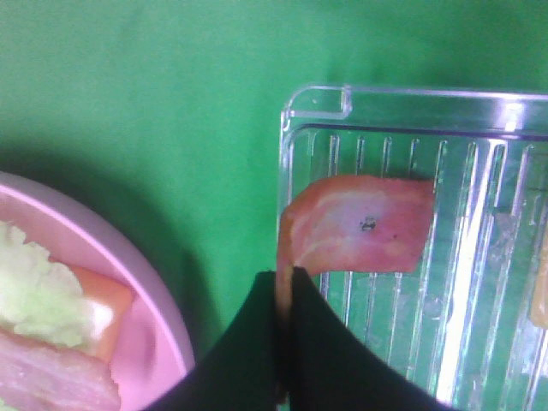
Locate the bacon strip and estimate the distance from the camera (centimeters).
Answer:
(360, 226), 18.2 centimeters

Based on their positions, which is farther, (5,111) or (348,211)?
(5,111)

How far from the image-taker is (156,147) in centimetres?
20.1

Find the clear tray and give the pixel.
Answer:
[317,98]

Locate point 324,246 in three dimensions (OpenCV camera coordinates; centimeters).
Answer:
(2.1, 2.4, 17.8)

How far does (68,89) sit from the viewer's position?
0.655 feet

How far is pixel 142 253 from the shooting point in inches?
8.42

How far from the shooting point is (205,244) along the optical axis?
209mm

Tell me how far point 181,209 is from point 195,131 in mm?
39

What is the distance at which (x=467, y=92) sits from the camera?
6.81 inches

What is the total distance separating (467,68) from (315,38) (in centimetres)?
6.1

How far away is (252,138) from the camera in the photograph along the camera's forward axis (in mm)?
192

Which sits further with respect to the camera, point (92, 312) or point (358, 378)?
point (92, 312)

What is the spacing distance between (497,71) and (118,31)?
0.159m

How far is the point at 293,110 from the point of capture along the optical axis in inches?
7.26

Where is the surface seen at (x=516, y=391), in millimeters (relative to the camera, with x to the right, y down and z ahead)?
(115, 95, 204)

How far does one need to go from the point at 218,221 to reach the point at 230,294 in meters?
0.038

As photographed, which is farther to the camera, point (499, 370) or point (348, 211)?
point (499, 370)

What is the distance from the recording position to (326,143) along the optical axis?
0.612 feet
